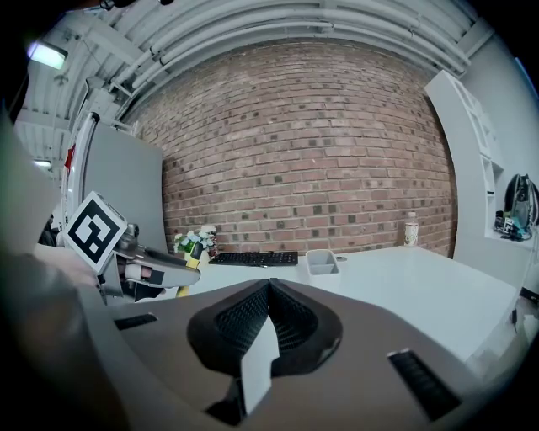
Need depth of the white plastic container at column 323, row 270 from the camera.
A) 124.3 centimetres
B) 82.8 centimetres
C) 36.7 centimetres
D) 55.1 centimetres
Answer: C
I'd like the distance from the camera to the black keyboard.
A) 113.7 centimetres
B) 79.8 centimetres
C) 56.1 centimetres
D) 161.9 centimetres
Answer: C
